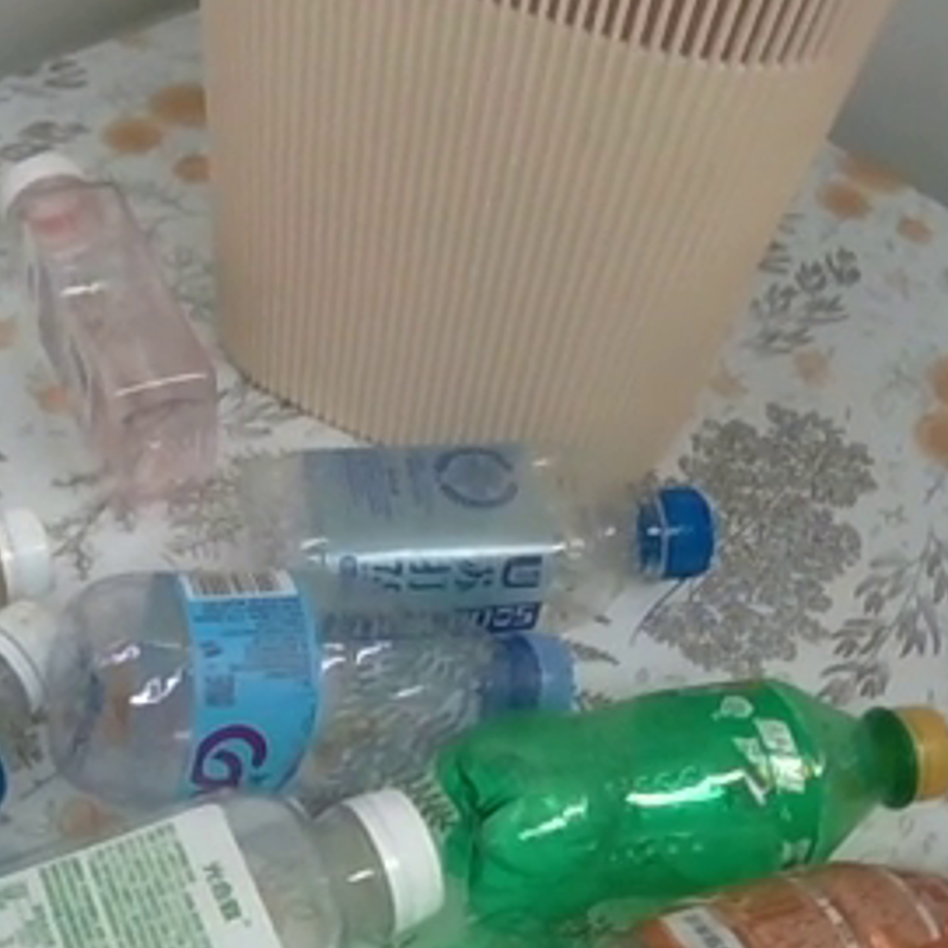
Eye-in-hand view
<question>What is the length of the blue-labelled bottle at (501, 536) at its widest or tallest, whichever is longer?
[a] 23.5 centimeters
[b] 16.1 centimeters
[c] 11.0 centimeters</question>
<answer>b</answer>
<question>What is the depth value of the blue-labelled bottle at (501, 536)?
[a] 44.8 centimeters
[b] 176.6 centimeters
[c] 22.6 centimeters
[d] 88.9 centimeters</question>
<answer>a</answer>
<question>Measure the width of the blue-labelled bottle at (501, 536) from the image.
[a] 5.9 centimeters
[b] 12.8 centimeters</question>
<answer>a</answer>
